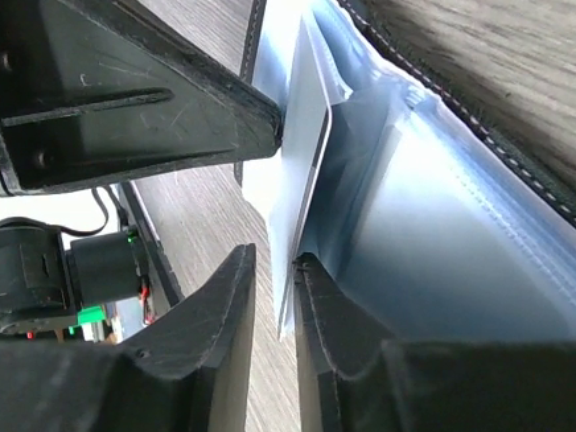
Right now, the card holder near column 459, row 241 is 6.2 cm from the gripper tips.
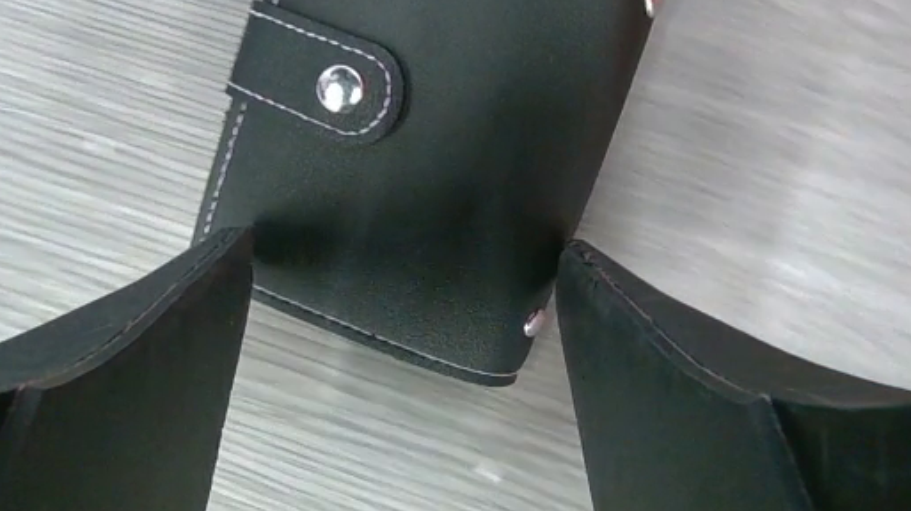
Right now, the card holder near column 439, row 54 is 4.3 cm from the gripper tips.
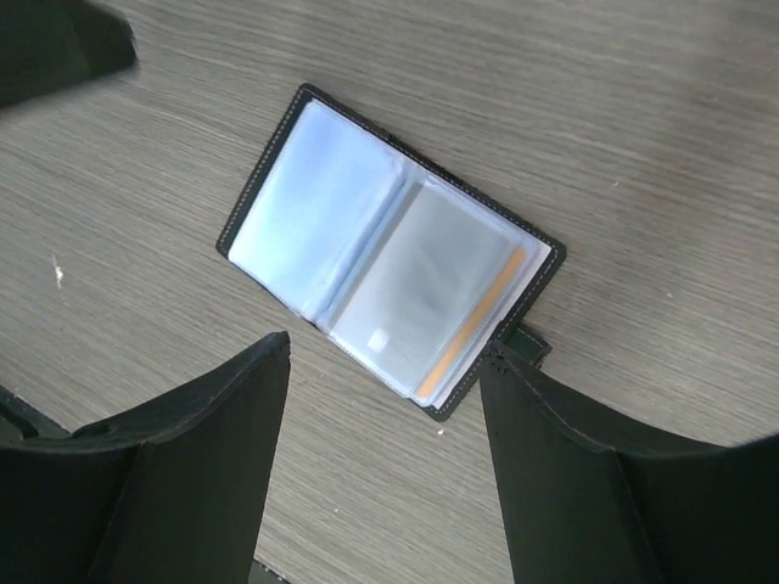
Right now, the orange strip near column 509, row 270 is 9.0 cm from the gripper tips.
